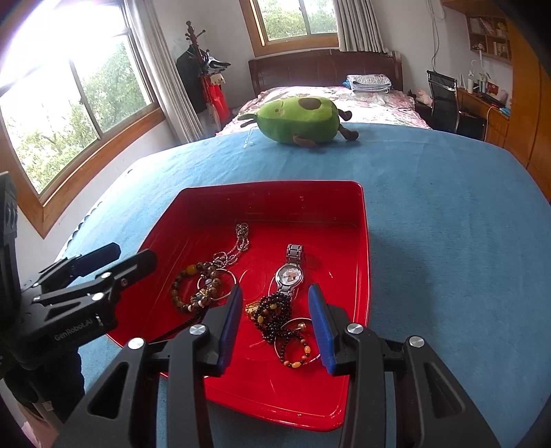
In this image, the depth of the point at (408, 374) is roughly 5.2 cm.
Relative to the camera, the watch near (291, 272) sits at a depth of 22.6 cm.
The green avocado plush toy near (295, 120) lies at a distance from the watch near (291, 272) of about 30.9 cm.
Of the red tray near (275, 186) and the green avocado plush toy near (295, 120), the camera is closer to the red tray.
